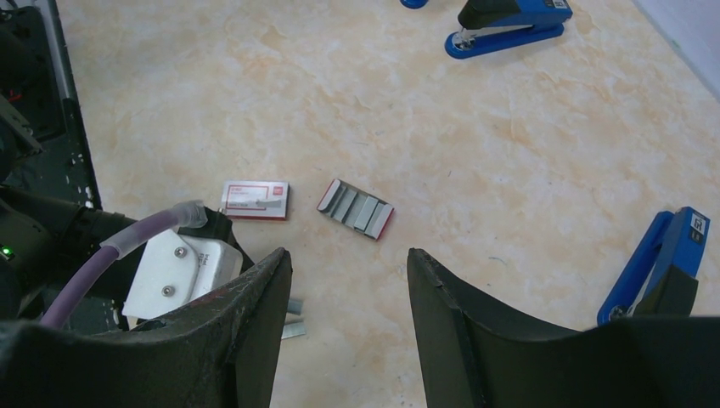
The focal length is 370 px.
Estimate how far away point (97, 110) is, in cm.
42.9
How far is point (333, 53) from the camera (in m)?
0.46
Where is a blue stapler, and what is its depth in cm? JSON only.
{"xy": [671, 246], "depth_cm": 33.6}
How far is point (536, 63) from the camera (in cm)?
45.1
